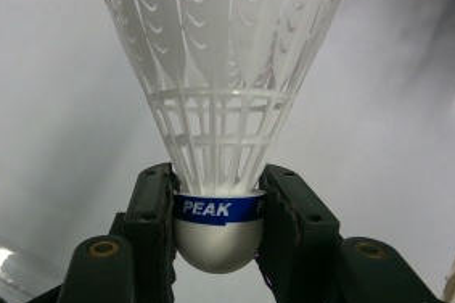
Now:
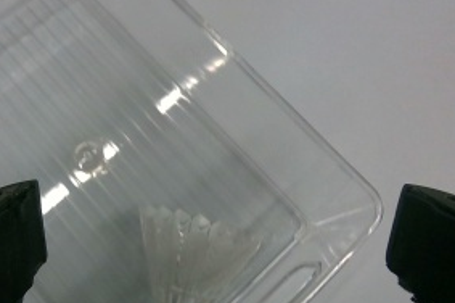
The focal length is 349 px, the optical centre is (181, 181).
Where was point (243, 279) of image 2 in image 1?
out of view
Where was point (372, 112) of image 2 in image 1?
hidden
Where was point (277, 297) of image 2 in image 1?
out of view
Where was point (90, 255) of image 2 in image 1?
out of view
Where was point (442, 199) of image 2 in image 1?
on the gripper
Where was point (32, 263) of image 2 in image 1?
on the gripper
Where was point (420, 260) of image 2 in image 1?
on the gripper
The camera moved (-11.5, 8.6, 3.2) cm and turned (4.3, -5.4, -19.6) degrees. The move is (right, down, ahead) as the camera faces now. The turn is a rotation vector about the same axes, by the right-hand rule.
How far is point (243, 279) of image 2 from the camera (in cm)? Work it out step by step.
Same point in image 1: out of view, so can't triangulate
Estimated depth ≈ 20.7 cm
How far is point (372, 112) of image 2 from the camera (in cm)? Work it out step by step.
Same point in image 1: hidden, so can't triangulate
Estimated depth ≈ 23.5 cm
